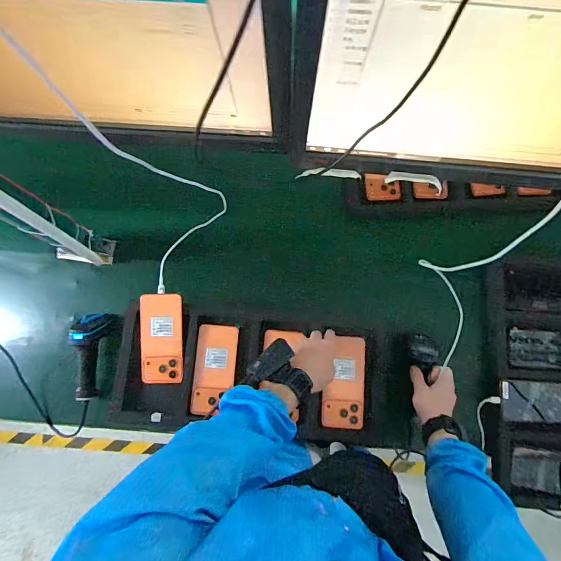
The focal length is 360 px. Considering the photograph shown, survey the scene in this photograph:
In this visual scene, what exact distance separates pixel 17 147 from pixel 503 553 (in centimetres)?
81.5

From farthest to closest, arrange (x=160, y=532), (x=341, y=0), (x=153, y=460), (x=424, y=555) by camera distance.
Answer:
1. (x=424, y=555)
2. (x=153, y=460)
3. (x=160, y=532)
4. (x=341, y=0)

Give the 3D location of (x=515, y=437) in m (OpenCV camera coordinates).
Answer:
(0.442, 0.295, 0.676)

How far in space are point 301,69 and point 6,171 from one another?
52.6cm

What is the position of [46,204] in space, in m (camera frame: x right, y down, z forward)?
(-0.406, -0.132, 0.624)

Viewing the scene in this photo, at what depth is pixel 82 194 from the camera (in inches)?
27.31

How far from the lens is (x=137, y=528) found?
1.045ft

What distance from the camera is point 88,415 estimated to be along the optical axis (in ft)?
2.301

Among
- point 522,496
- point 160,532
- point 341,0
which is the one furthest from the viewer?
point 522,496

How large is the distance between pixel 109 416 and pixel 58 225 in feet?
1.229

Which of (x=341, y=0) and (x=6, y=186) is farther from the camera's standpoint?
(x=6, y=186)

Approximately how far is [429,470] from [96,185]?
0.762 meters

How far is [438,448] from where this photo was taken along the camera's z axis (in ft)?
1.682

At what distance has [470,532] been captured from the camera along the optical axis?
1.368 ft

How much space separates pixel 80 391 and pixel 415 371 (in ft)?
2.106

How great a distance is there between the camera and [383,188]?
0.806m

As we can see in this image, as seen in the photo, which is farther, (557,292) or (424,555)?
(557,292)

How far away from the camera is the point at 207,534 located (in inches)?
12.86

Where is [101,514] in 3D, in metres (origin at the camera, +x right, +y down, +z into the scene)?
(-0.158, 0.206, 0.316)

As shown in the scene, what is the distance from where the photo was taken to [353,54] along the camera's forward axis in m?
0.217

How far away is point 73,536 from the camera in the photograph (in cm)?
30.1

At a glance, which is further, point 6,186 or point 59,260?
point 59,260

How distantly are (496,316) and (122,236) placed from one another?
0.822 metres
